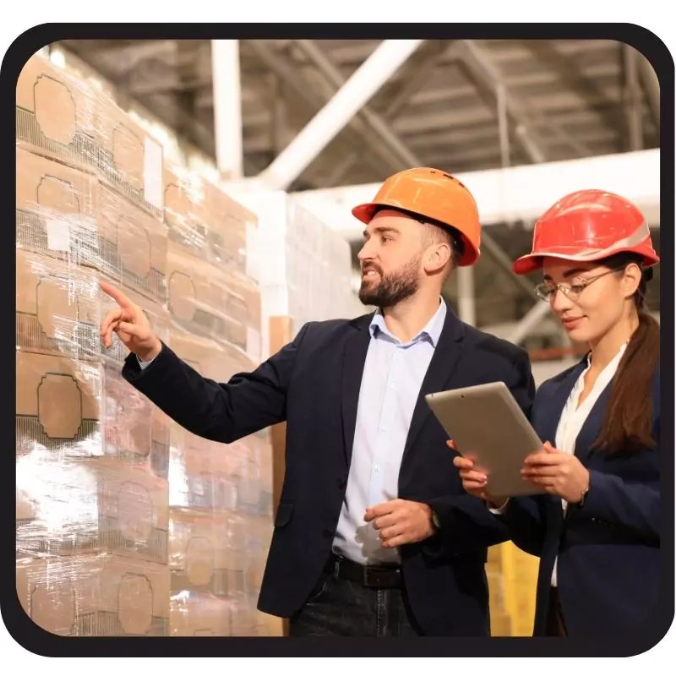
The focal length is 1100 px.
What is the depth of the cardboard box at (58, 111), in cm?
273.6
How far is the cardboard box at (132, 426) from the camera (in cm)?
292.6
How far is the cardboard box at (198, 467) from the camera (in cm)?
325.2
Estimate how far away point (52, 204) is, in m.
2.725
